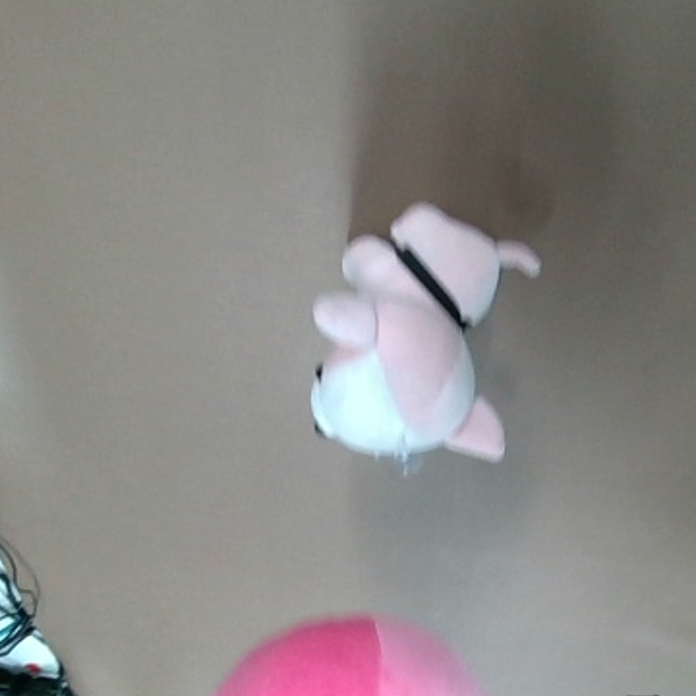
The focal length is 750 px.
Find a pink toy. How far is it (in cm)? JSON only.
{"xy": [397, 385], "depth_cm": 48.2}
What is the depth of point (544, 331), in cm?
63.3
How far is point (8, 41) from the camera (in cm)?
48.0
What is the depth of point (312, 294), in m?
0.612
